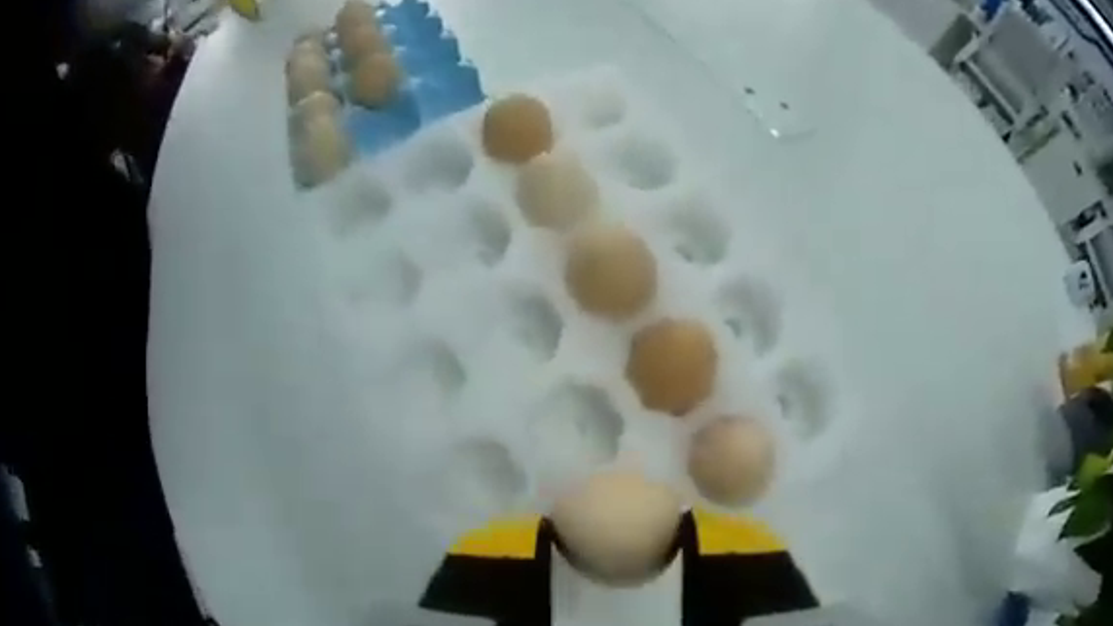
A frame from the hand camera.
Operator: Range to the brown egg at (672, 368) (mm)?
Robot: 170 millimeters
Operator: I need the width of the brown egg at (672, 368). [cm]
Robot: 3.9 centimeters
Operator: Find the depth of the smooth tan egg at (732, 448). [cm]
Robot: 16.1 centimeters
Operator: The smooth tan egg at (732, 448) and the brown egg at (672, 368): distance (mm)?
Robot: 43 millimeters
